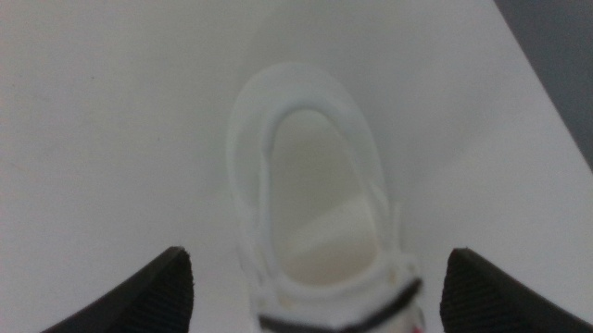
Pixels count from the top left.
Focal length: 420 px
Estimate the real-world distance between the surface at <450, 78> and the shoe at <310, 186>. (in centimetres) about 6.5 centimetres
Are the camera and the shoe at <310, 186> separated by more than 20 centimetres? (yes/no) no
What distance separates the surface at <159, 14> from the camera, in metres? about 0.151 metres
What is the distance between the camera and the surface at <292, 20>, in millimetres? about 153 millimetres
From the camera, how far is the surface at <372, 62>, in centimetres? about 15.4 centimetres
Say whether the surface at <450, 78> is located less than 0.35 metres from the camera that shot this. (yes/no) yes
